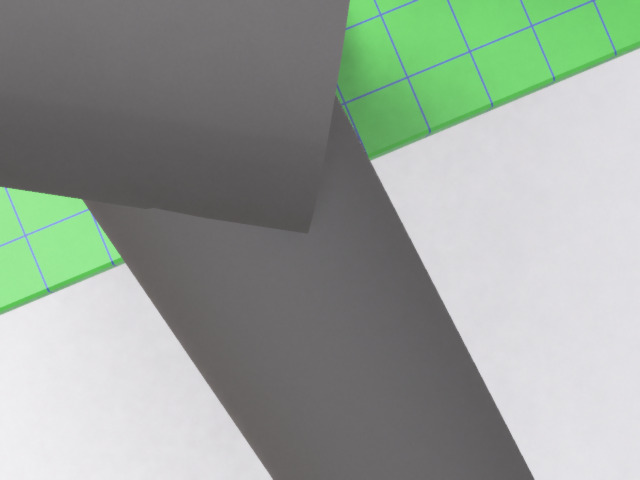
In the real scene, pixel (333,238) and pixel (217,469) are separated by 1310mm, point to point.
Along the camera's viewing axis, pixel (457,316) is 1766mm out.
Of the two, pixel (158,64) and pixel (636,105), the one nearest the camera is pixel (158,64).
